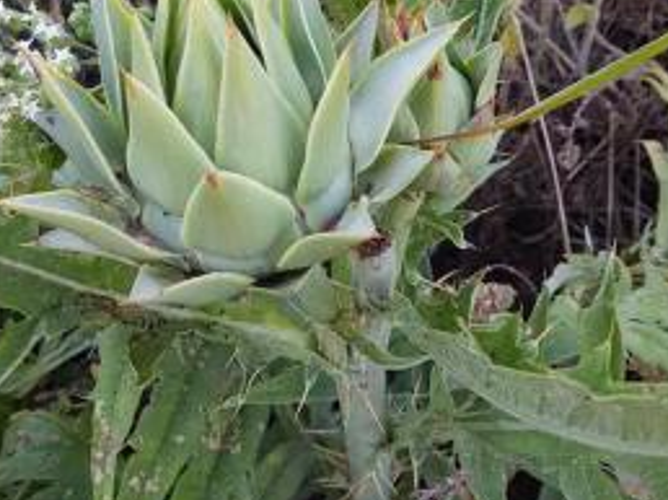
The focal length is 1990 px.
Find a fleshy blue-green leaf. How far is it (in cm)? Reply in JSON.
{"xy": [327, 151], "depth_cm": 40.8}
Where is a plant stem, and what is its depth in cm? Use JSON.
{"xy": [374, 387], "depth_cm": 48.0}
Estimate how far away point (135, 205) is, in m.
0.419
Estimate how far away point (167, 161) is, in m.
0.403
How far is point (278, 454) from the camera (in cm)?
53.0
